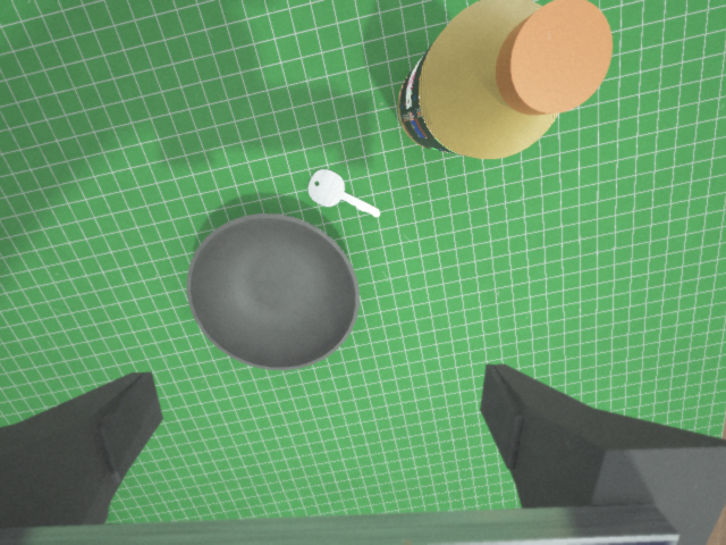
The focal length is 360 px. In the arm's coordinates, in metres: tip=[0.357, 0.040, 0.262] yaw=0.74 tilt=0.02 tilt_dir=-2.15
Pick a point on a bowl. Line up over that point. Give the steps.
Bowl: pixel (272, 292)
Spot straight below the gripper: (347, 224)
Gap right in the image ≈ -0.066 m
Gap up in the image ≈ -0.059 m
Image right, in the arm's axes = (cos(yaw), sin(yaw)) = (cos(0.74), sin(0.74)) = (0.738, 0.674)
Image up, in the arm's axes = (-sin(yaw), cos(yaw)) = (-0.674, 0.738)
Move = gap right · image right + gap up · image up = -0.066 · (0.738, 0.674) + (-0.059) · (-0.674, 0.738) = (-0.009, -0.088) m
Target = tip + move = (0.357, 0.040) + (-0.009, -0.088) = (0.348, -0.048) m
Length of the move = √((-0.009)² + (-0.088)²) = 0.088 m
Already lined up (within 0.02 m)? 0.088 ≥ 0.02, so no
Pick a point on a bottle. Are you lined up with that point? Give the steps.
Bottle: pixel (526, 75)
Spot straight below the gripper: (347, 224)
Gap right in the image ≈ 0.062 m
Gap up in the image ≈ 0.087 m
Image right, in the arm's axes = (cos(yaw), sin(yaw)) = (cos(0.74), sin(0.74)) = (0.738, 0.674)
Image up, in the arm's axes = (-sin(yaw), cos(yaw)) = (-0.674, 0.738)
Move = gap right · image right + gap up · image up = 0.062 · (0.738, 0.674) + 0.087 · (-0.674, 0.738) = (-0.013, 0.106) m
Target = tip + move = (0.357, 0.040) + (-0.013, 0.106) = (0.344, 0.146) m
Length of the move = √((-0.013)² + 0.106²) = 0.107 m
Lined up (within 0.02 m)? 0.107 ≥ 0.02, so no
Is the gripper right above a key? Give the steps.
Key: pixel (334, 191)
Spot straight below the gripper: (347, 224)
Gap right in the image ≈ -0.010 m
Gap up in the image ≈ 0.028 m
Image right, in the arm's axes = (cos(yaw), sin(yaw)) = (cos(0.74), sin(0.74)) = (0.738, 0.674)
Image up, in the arm's axes = (-sin(yaw), cos(yaw)) = (-0.674, 0.738)
Move = gap right · image right + gap up · image up = -0.010 · (0.738, 0.674) + 0.028 · (-0.674, 0.738) = (-0.026, 0.014) m
Target = tip + move = (0.357, 0.040) + (-0.026, 0.014) = (0.331, 0.054) m
Length of the move = √((-0.026)² + 0.014²) = 0.030 m
Lined up (within 0.02 m)? 0.030 ≥ 0.02, so no
